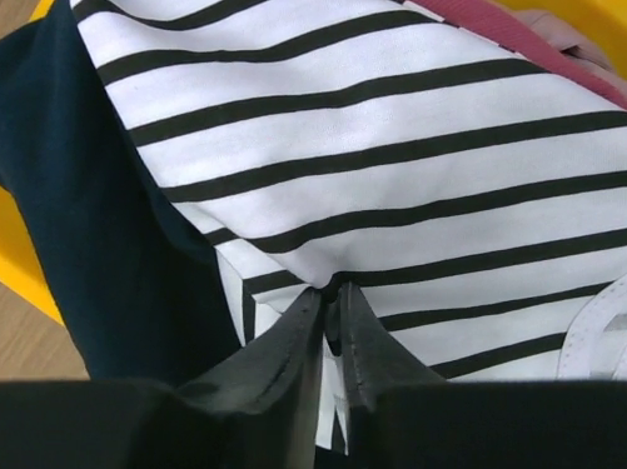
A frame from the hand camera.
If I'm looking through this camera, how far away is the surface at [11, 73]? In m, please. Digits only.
0.174
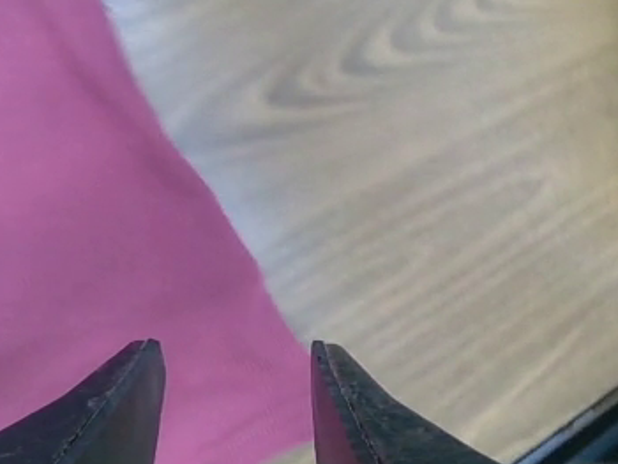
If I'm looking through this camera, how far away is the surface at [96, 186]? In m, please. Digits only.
0.202
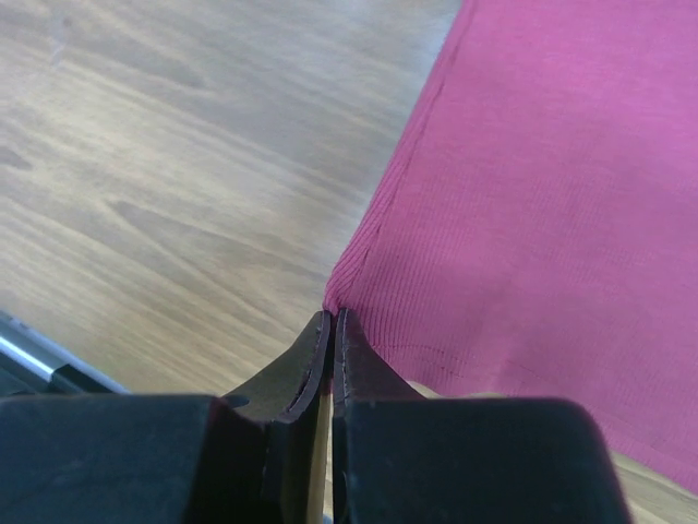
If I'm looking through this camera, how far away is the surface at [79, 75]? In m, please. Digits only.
0.196
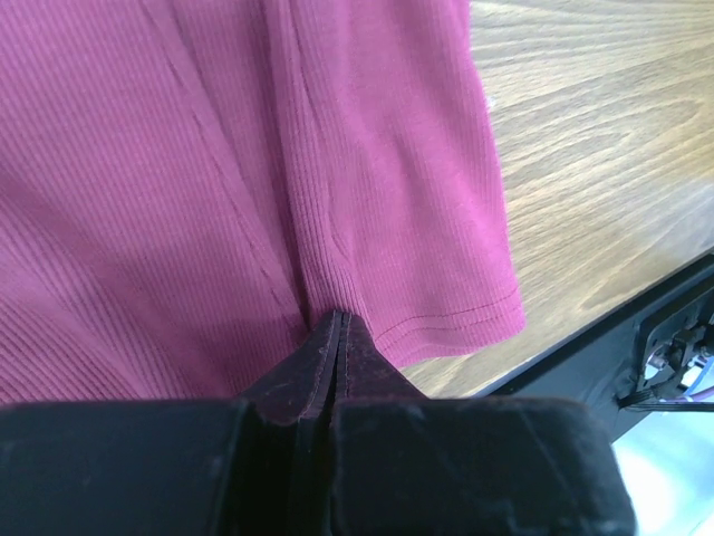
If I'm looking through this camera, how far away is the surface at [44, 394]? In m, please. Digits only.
0.112
